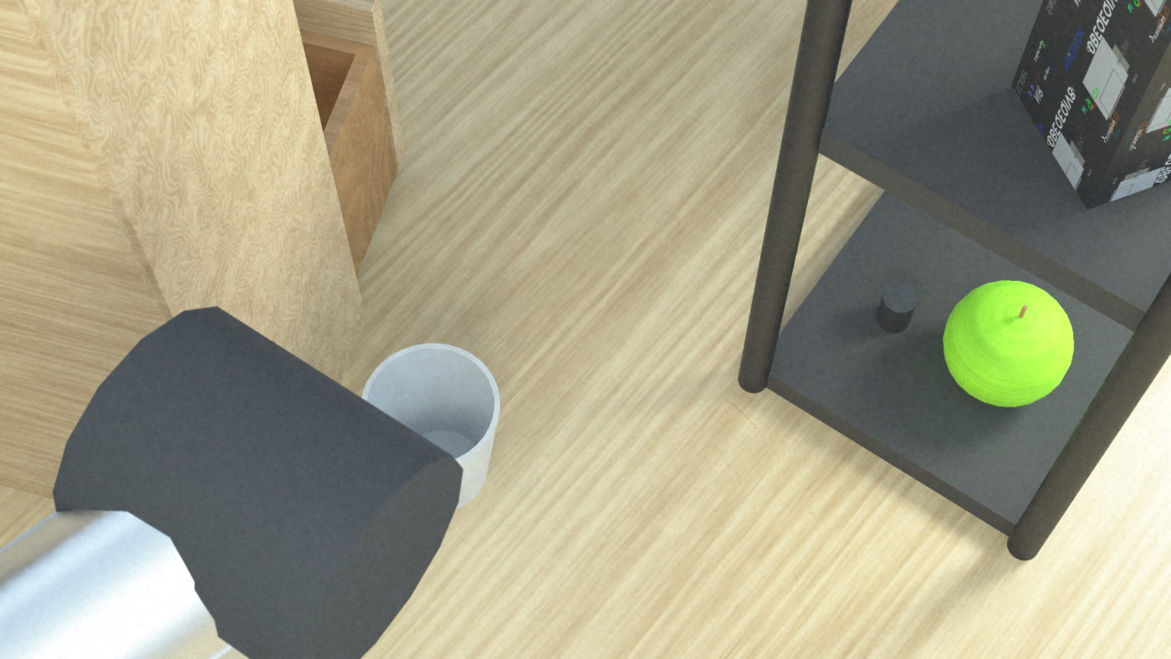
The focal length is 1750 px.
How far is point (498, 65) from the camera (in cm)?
110.4
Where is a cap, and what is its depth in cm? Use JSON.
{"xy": [897, 308], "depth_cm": 97.6}
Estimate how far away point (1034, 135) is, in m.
0.77
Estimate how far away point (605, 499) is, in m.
0.97
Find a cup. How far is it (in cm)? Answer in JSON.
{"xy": [442, 404], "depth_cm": 96.1}
